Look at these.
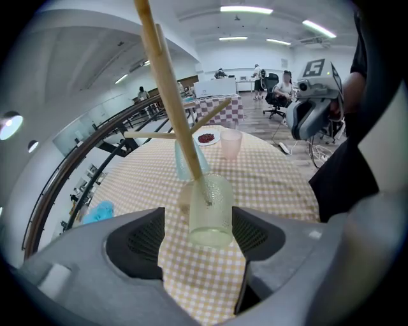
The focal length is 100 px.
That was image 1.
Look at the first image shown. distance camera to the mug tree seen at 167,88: 3.1 inches.
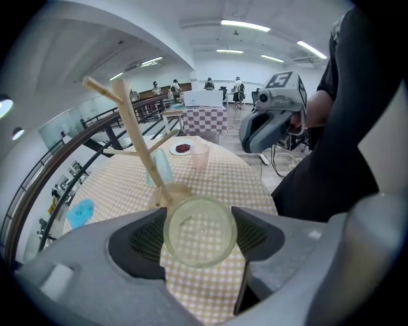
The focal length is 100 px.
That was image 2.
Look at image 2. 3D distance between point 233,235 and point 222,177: 12.7 inches.
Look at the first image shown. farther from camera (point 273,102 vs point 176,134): Point 273,102.
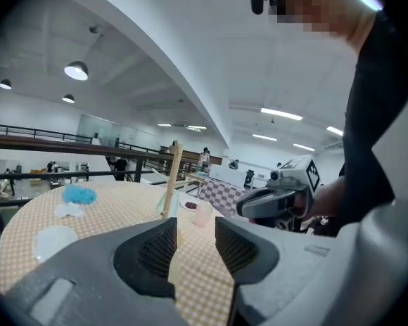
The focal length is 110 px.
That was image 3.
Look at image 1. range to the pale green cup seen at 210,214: 4.4 inches.
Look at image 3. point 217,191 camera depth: 63.2 inches.
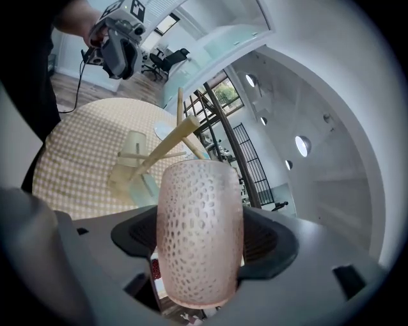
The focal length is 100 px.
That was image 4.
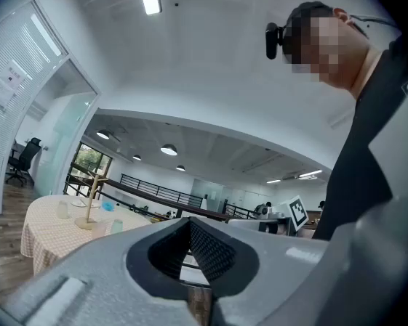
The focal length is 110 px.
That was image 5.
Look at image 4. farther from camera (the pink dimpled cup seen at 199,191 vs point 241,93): Point 241,93.
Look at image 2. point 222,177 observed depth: 15.1 inches.
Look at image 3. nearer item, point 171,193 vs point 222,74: Point 171,193.
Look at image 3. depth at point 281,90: 96.9 inches.
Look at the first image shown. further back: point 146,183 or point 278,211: Point 146,183.
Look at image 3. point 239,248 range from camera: 2.7 inches.
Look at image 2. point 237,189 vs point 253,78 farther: Point 253,78.
